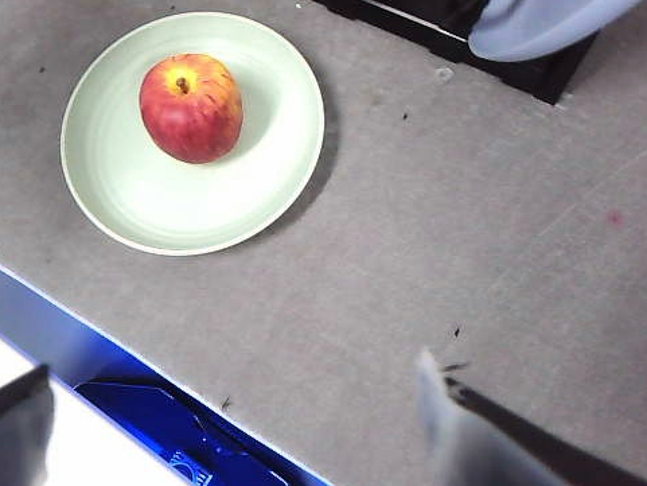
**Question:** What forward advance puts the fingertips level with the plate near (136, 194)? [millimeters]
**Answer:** About 335 mm, forward only.

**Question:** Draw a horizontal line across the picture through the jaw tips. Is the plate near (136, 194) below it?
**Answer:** No.

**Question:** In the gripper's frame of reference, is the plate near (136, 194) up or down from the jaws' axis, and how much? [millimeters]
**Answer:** You'd move 45 mm down.

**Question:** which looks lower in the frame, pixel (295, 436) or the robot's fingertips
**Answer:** Pixel (295, 436) is lower in the frame.

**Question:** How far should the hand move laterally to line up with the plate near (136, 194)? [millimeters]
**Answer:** Around 78 mm left.

